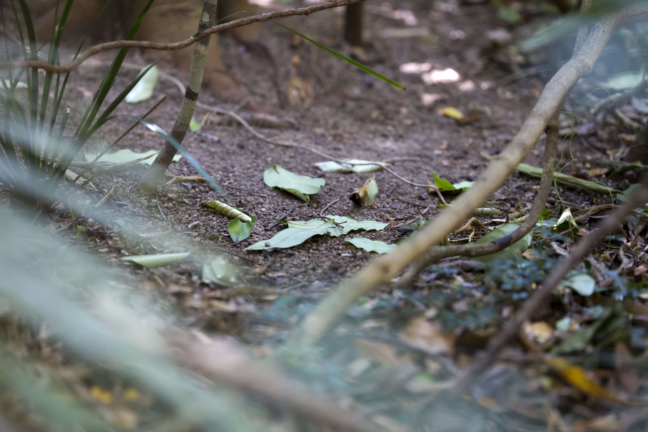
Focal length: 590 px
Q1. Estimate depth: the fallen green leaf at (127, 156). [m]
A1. 1.157 m

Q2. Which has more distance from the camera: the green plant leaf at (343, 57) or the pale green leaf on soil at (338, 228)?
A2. the pale green leaf on soil

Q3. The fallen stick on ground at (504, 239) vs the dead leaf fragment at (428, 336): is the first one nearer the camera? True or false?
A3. false

